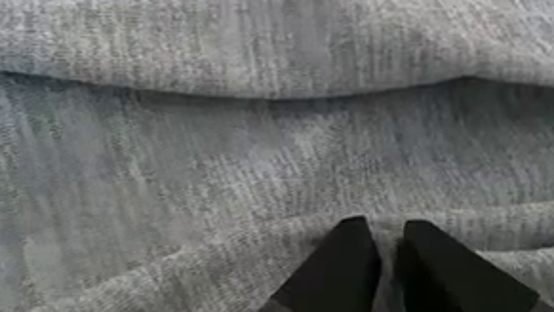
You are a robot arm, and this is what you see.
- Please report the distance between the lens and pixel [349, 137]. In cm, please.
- about 12.5 centimetres
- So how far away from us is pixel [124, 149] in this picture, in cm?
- about 11.5 centimetres
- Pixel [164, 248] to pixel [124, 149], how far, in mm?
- about 19 millimetres
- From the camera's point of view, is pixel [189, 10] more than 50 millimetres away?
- yes
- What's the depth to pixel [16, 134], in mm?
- about 111 millimetres
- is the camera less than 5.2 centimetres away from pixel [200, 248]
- no
